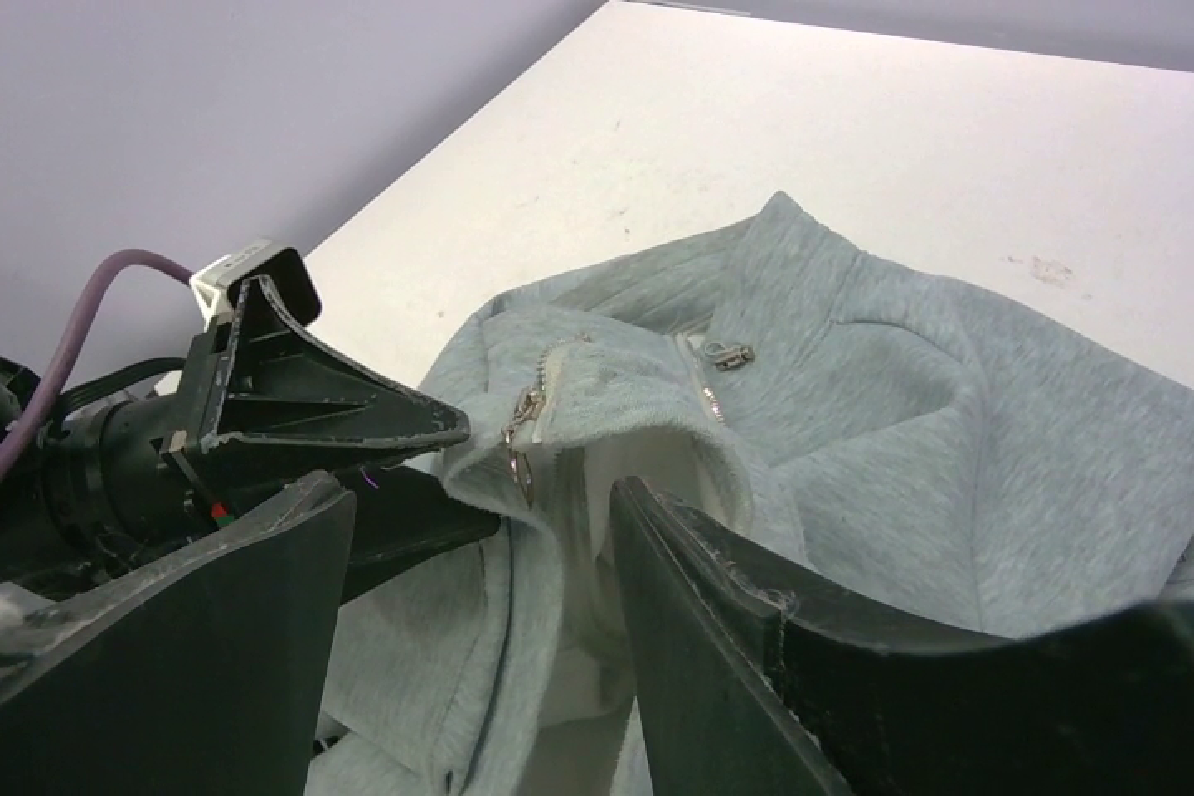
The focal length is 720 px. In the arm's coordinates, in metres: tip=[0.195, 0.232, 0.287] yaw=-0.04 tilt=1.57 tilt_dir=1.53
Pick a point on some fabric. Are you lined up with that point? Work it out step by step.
Fabric: at (939, 448)
Spot straight below the gripper: (704, 780)
Gap right in the picture ≈ 0.137 m
Gap up in the picture ≈ 0.104 m
Picture right, in the arm's axes = (cos(yaw), sin(yaw)) = (cos(-0.04), sin(-0.04)) = (0.999, -0.040)
Picture up, in the arm's axes = (-sin(yaw), cos(yaw)) = (0.040, 0.999)
Move = gap right × picture right + gap up × picture up = 0.137 × (0.999, -0.040) + 0.104 × (0.040, 0.999) = (0.141, 0.098) m
Goal = tip + move = (0.195, 0.232) + (0.141, 0.098) = (0.336, 0.330) m
Length of the move = √(0.141² + 0.098²) = 0.172 m
Lined up (within 0.02 m)? 0.172 ≥ 0.02, so no
